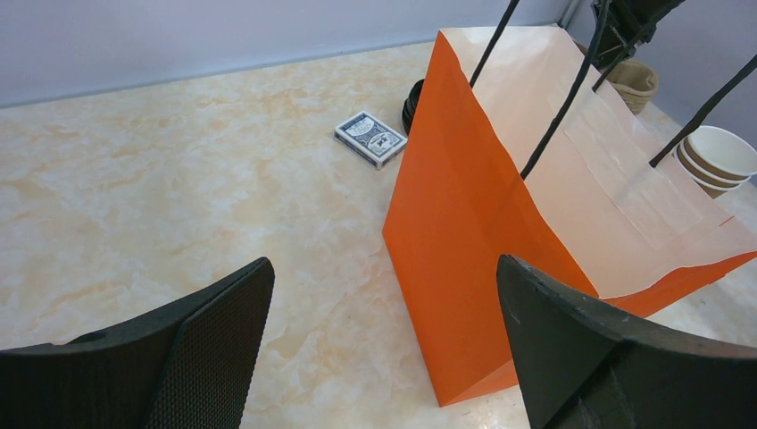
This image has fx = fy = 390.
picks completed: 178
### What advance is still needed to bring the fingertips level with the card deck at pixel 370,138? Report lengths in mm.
around 362 millimeters

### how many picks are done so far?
178 picks

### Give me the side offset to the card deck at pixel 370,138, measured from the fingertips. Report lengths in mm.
left: 21 millimeters

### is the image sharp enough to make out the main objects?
Yes, the main objects are clear enough to make out.

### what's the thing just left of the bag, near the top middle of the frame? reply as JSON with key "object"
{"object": "card deck box"}

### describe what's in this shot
Two dark gripper fingers reach over a beige marbled surface with an orange paper bag with dark handles, a small card box, and some stacked bowls or cups behind the bag.

